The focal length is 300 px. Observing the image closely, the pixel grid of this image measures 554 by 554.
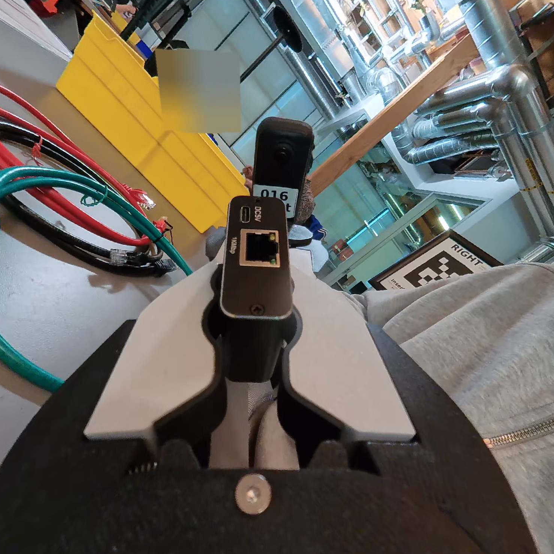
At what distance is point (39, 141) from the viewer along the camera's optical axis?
241 mm

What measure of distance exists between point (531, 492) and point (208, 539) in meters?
0.28

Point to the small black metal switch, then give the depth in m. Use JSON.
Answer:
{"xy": [255, 259], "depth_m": 0.100}

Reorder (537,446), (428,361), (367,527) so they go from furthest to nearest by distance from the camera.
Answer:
(428,361) → (537,446) → (367,527)

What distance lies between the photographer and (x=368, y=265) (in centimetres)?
447.6

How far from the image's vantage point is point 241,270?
0.10 meters

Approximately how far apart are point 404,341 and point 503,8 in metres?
2.96

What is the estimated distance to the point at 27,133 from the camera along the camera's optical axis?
23.2 centimetres

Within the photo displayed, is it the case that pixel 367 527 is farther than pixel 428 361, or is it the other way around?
pixel 428 361

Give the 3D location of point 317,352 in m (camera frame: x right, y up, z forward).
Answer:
(0.011, -0.021, 0.082)

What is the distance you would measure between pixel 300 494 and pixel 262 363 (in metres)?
0.06

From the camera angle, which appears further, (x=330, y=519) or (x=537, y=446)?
(x=537, y=446)

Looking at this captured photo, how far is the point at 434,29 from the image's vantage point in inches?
101.60

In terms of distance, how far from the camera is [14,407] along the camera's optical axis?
4.26 inches

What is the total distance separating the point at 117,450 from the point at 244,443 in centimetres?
17.7

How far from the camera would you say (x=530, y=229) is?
3.02m

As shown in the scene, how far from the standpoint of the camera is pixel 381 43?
3.97m

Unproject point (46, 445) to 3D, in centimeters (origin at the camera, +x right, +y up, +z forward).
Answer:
(-4.6, -3.4, 5.6)
